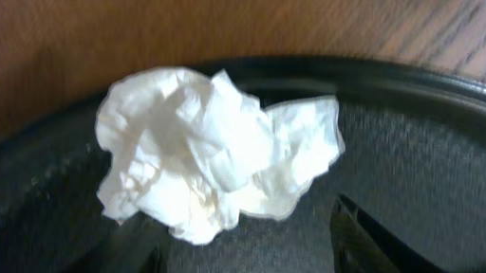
[request] Relative to my gripper, is the black tray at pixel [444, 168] on the left or the right? Answer in a sentence.
[reply] I'm going with right.
[request] How far forward, along the gripper's axis, is the black tray from the tips of the jaws? A rough figure will do. Tell me briefly.
[reply] Estimated 20mm.
